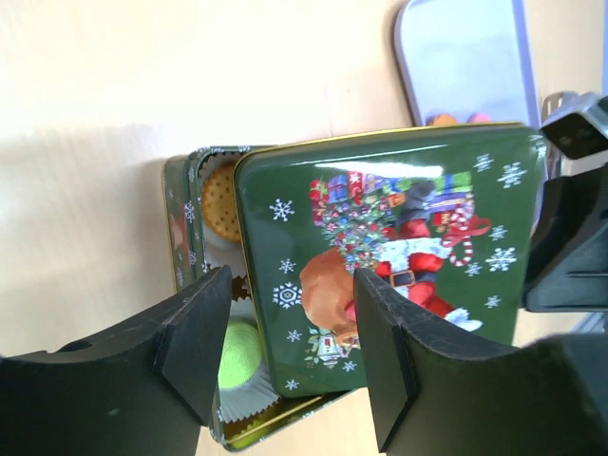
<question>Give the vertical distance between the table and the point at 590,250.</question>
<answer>approx. 14.6 centimetres</answer>
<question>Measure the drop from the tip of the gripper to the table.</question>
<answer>approx. 10.9 centimetres</answer>
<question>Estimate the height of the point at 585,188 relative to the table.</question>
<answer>approx. 12.9 centimetres</answer>
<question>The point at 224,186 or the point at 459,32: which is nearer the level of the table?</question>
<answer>the point at 459,32</answer>
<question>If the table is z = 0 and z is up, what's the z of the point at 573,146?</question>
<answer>approx. 11.1 centimetres</answer>
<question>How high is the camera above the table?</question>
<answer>approx. 23.1 centimetres</answer>
